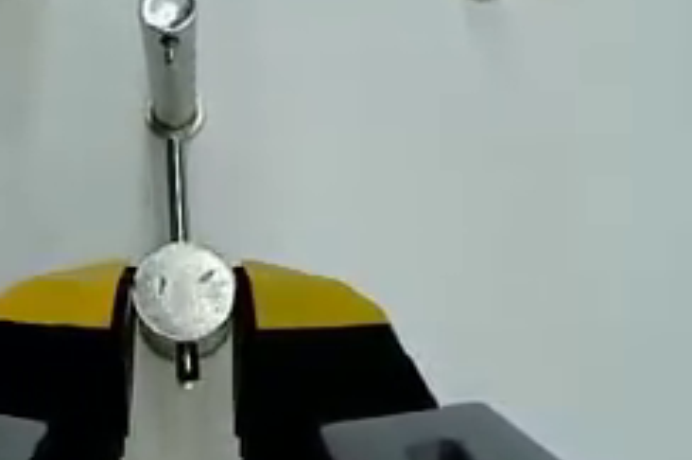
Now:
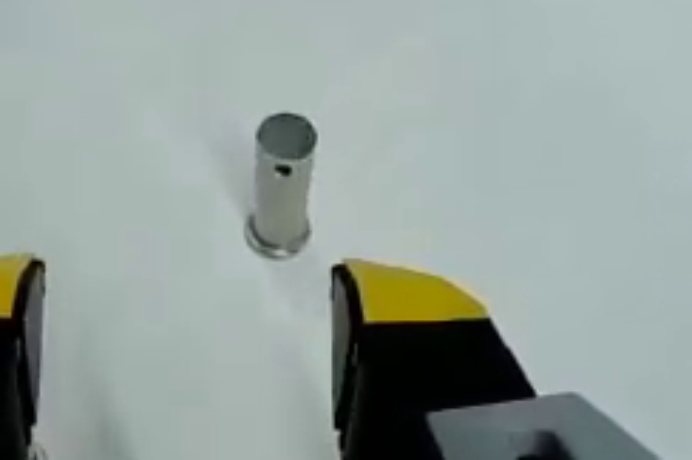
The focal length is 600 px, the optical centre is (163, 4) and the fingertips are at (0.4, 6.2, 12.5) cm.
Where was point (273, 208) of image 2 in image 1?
out of view
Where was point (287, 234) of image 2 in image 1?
out of view
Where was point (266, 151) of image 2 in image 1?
out of view
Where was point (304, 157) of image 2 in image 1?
out of view
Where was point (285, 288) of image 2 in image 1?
[472, 25]
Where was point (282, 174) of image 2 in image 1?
out of view
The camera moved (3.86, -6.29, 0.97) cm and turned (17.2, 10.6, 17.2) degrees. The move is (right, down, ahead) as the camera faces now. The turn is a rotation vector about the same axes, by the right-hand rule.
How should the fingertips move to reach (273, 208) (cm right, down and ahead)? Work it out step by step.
Match in image 1: out of view, so can't triangulate
Estimated depth ≈ 19.6 cm
Right of the camera ≈ 3.8 cm
Down from the camera ≈ 7.0 cm
Offset = (right, down, depth) - fingertips = (3.8, 7.0, 19.6) - (0.4, 6.2, 12.5) = (3.4, 0.8, 7.1) cm
Between the fingers? no
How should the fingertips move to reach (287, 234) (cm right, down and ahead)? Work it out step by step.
Match in image 1: out of view, so can't triangulate
Estimated depth ≈ 20.6 cm
Right of the camera ≈ 4.6 cm
Down from the camera ≈ 8.4 cm
Offset = (right, down, depth) - fingertips = (4.6, 8.4, 20.6) - (0.4, 6.2, 12.5) = (4.2, 2.2, 8.1) cm
Between the fingers? no
